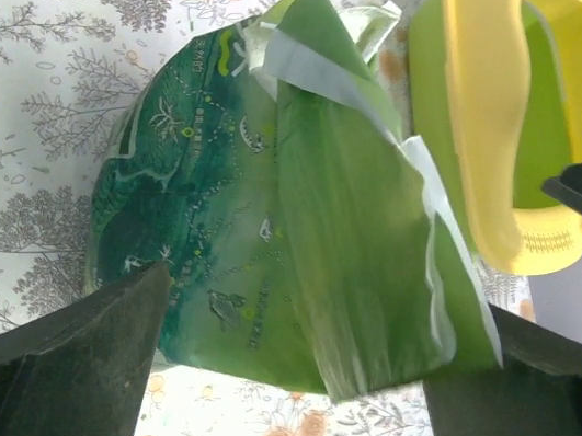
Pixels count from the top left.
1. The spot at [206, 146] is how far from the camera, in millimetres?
250
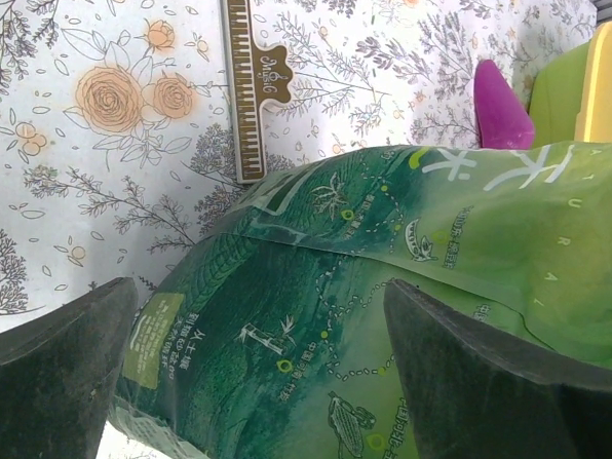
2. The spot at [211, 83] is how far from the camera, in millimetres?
298
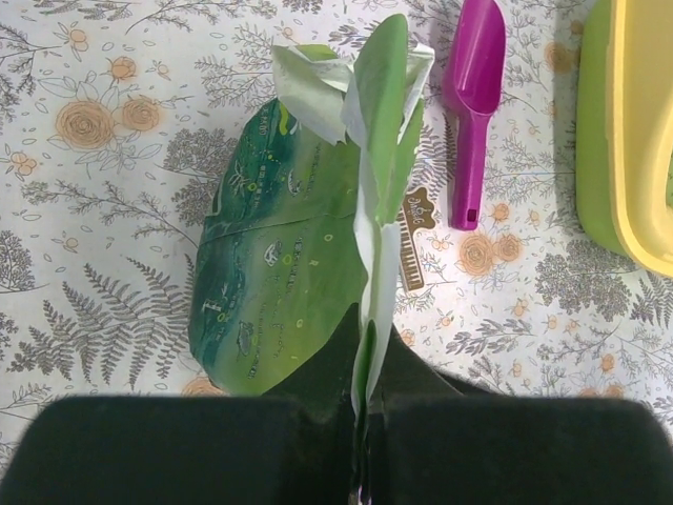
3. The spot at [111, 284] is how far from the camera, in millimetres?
365
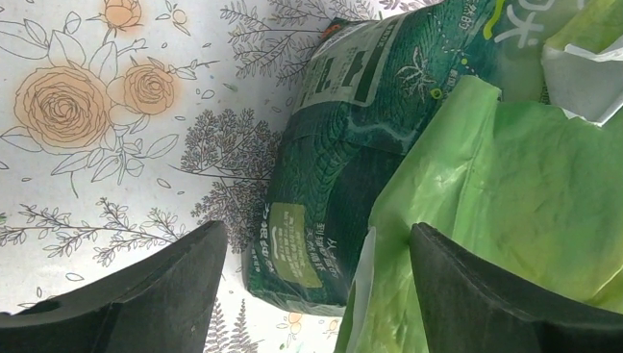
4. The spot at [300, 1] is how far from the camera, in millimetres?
280
